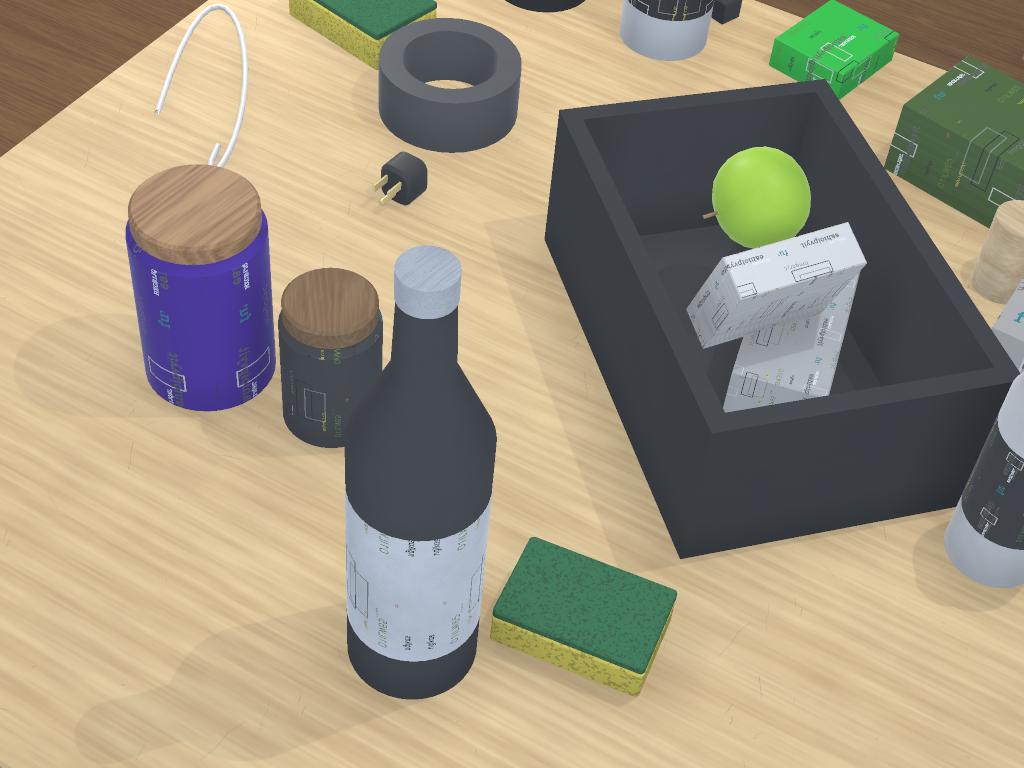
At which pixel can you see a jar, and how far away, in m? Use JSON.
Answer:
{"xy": [202, 286], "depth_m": 0.935}

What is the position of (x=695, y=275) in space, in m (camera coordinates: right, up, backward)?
(0.134, 0.079, -1.142)

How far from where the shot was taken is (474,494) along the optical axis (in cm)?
77.1

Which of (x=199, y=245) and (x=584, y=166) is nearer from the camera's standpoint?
(x=199, y=245)

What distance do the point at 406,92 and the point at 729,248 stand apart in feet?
0.895

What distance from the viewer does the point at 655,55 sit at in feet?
4.340

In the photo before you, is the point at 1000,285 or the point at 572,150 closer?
the point at 572,150

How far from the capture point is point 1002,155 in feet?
3.822

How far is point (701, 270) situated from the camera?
1146mm

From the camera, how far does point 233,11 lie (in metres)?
1.330

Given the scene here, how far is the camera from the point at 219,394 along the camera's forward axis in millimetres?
1007

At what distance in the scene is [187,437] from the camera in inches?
39.71

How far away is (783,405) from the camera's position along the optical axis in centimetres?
90.1

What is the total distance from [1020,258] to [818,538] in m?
0.282

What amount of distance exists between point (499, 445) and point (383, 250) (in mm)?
201

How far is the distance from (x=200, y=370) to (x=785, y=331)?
37.3cm

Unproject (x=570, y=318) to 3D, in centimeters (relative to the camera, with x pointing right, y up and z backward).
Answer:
(4.1, 4.6, -110.7)

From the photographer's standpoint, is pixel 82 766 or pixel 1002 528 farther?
pixel 1002 528
